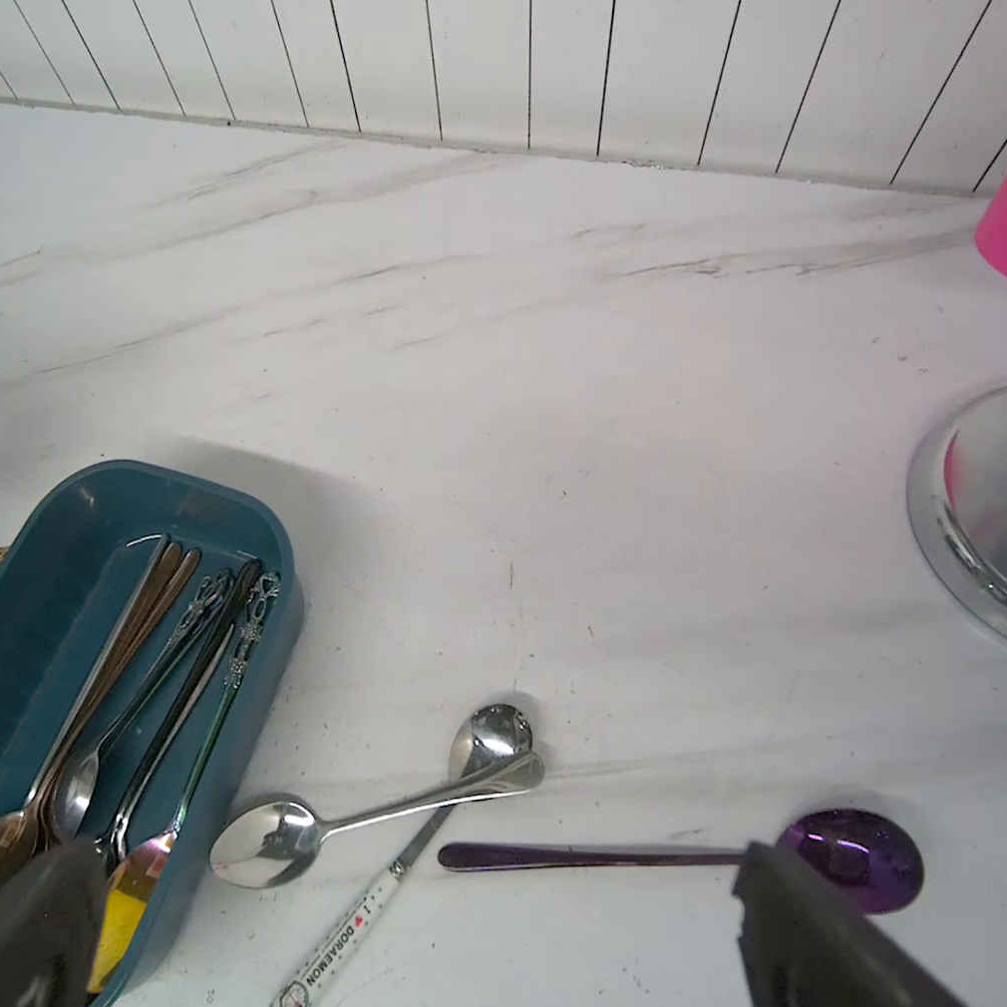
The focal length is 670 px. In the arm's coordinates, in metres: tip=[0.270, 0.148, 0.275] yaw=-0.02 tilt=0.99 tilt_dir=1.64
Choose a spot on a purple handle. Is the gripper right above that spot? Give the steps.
Purple handle: at (466, 857)
Spot straight below the gripper: (488, 906)
Gap right in the image ~ -0.010 m
Gap up in the image ~ 0.019 m
Image right, in the arm's axes = (cos(yaw), sin(yaw)) = (cos(-0.02), sin(-0.02)) = (1.000, -0.020)
Image up, in the arm's axes = (-sin(yaw), cos(yaw)) = (0.020, 1.000)
Move = gap right * image right + gap up * image up = -0.010 * (1.000, -0.020) + 0.019 * (0.020, 1.000) = (-0.010, 0.019) m
Target = tip + move = (0.270, 0.148) + (-0.010, 0.019) = (0.260, 0.167) m
Length of the move = sqrt((-0.010)**2 + 0.019**2) = 0.021 m
Lined up (within 0.02 m)? 0.021 >= 0.02, so no
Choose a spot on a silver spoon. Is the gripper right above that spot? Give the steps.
Silver spoon: at (266, 848)
Spot straight below the gripper: (488, 906)
Gap right in the image ~ -0.106 m
Gap up in the image ~ 0.022 m
Image right, in the arm's axes = (cos(yaw), sin(yaw)) = (cos(-0.02), sin(-0.02)) = (1.000, -0.020)
Image up, in the arm's axes = (-sin(yaw), cos(yaw)) = (0.020, 1.000)
Move = gap right * image right + gap up * image up = -0.106 * (1.000, -0.020) + 0.022 * (0.020, 1.000) = (-0.106, 0.024) m
Target = tip + move = (0.270, 0.148) + (-0.106, 0.024) = (0.164, 0.172) m
Length of the move = sqrt((-0.106)**2 + 0.024**2) = 0.109 m
Lined up (within 0.02 m)? 0.109 >= 0.02, so no
